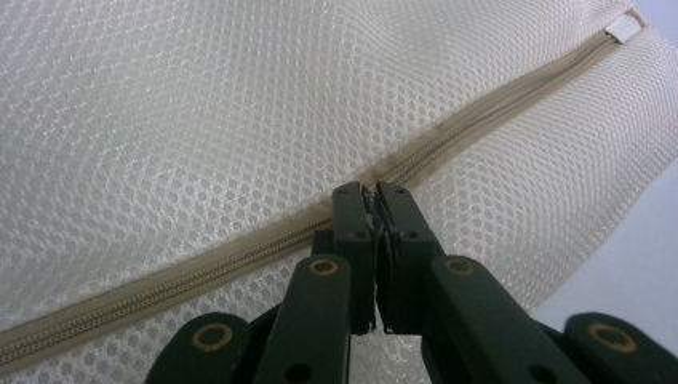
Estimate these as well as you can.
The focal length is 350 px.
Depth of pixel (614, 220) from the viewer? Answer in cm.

16.1 cm

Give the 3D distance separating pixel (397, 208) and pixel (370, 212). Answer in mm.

9 mm

